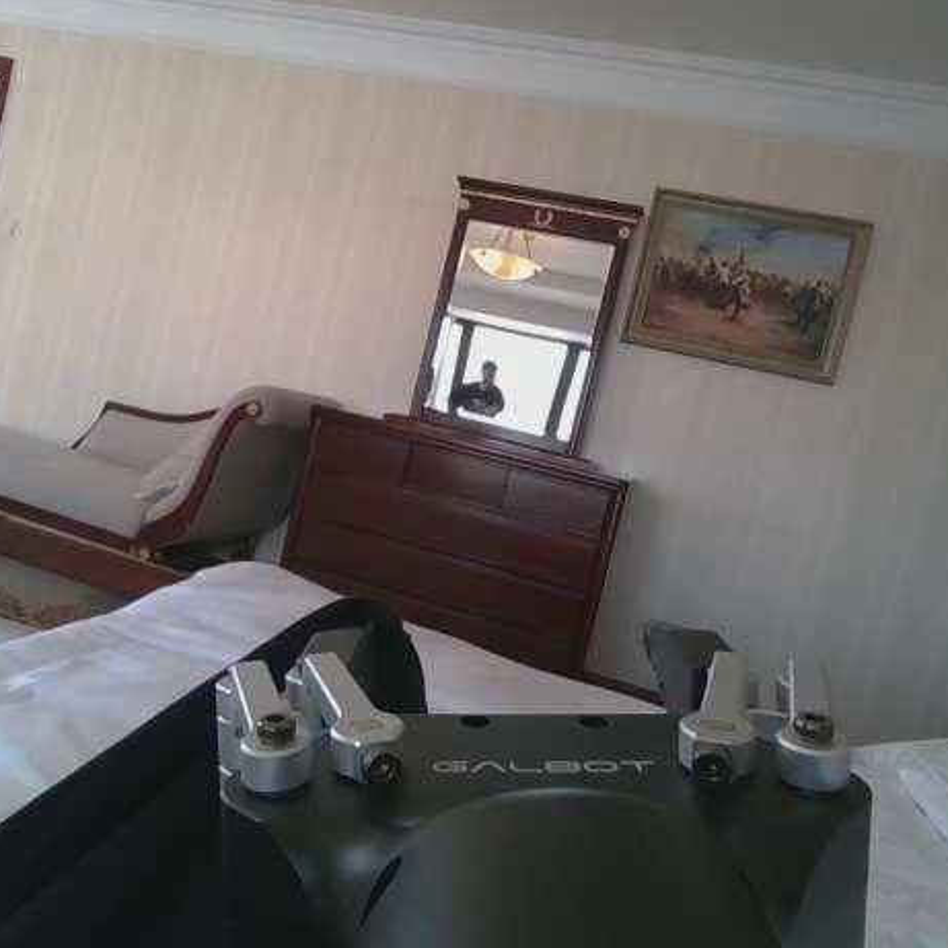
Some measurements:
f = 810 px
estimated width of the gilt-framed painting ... 0.79 m
